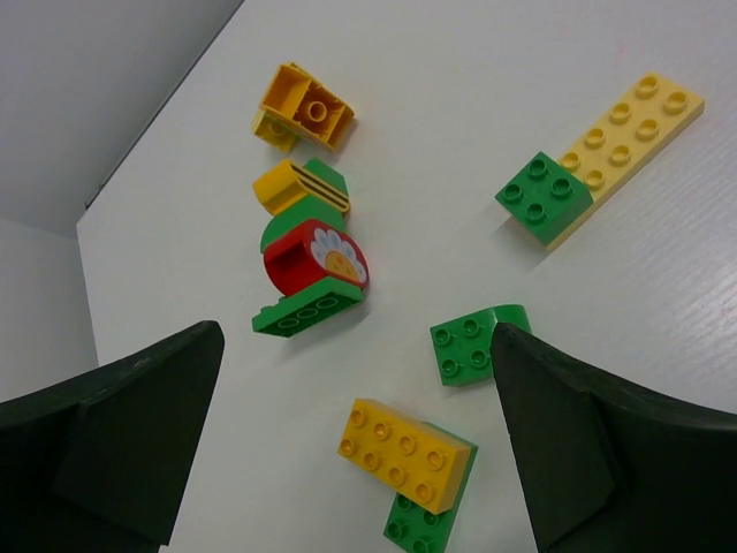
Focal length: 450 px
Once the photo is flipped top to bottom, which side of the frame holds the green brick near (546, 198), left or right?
right
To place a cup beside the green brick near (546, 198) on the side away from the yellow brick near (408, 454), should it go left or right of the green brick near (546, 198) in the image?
right
